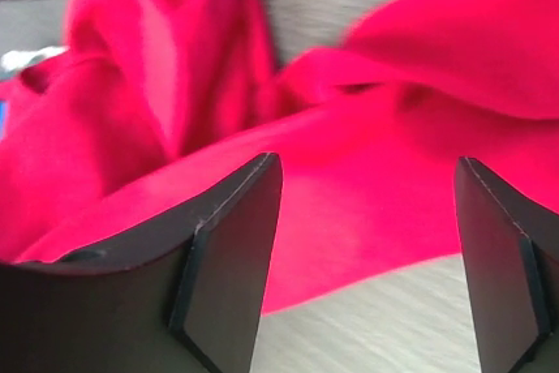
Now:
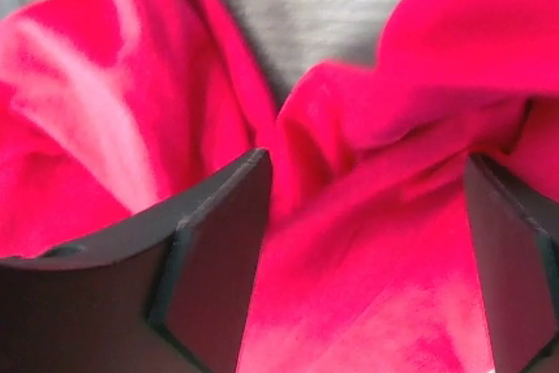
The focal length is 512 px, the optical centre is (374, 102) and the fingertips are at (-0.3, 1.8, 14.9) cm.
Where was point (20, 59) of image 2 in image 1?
out of view
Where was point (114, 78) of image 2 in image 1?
[172, 23]
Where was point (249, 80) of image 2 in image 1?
[261, 51]
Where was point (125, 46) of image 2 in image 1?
[186, 4]
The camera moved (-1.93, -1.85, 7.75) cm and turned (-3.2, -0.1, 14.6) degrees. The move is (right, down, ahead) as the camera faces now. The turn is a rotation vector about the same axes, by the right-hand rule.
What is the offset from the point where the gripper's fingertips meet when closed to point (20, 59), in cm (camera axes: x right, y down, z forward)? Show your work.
Same point in image 1: out of view, so can't triangulate
Depth: about 18.1 cm
Right of the camera: about -12.7 cm
Down from the camera: about -1.5 cm
Offset = (right, down, depth) - fingertips = (-12.7, -1.5, 18.1) - (-0.3, 1.8, 14.9) = (-12.4, -3.3, 3.2) cm
Is that point where the fingertips would close? no
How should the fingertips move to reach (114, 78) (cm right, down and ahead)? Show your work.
Same point in image 1: (172, 23)
Lens distortion: small
Corrected for the turn = (172, 23) rotated by (3.2, 0.1, -14.6) degrees = (154, 48)
Shift in x = 154 - 114 = 40 px
Pixels from centre = 154 - 374 = -220 px
Depth = (focal length * move right - pixels from centre * move ahead) / shift = (512 * (-1.93) - (-220) * 7.75) / 40 = (-988.16 - (-1705)) / 40 = 716.84 / 40 = 17.9 cm
Right of the camera = (x - centre x) * depth / focal length = (114 - 374) * 17.9 / 512 = -9.1 cm
Down from the camera = (y - centre y) * depth / focal length = (78 - 102) * 17.9 / 512 = -0.8 cm
Offset = (right, down, depth) - fingertips = (-9.1, -0.8, 17.9) - (-0.3, 1.8, 14.9) = (-8.8, -2.6, 3.0) cm
Is that point where the fingertips would close? no
